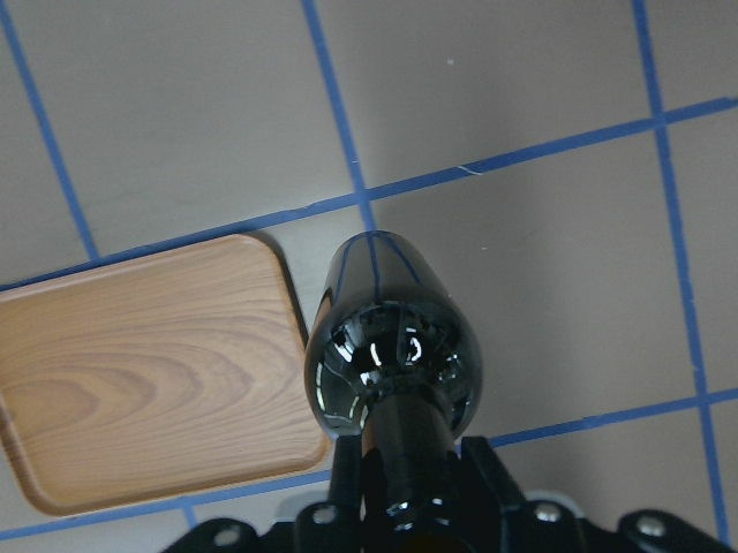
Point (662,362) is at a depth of 46.1 cm.
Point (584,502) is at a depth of 49.3 cm.
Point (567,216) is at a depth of 44.1 cm.
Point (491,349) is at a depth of 46.9 cm.
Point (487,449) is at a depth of 14.8 cm.
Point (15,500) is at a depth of 53.4 cm.
